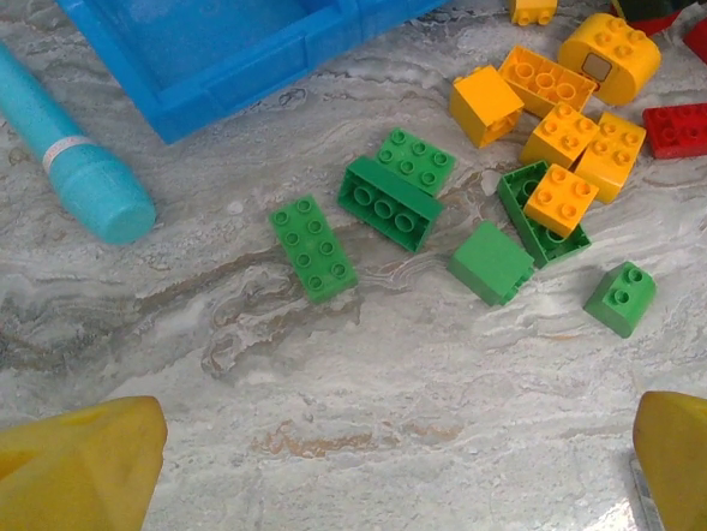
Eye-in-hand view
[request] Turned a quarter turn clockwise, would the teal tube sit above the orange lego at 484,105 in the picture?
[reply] Yes.
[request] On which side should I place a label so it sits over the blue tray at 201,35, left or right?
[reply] Left.
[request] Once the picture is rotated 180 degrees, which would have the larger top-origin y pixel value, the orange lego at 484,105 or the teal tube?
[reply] The orange lego.
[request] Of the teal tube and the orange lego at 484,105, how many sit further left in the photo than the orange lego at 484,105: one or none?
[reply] One.
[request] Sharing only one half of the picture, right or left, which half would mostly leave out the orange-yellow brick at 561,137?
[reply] Left.
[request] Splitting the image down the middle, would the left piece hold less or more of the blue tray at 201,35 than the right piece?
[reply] More.
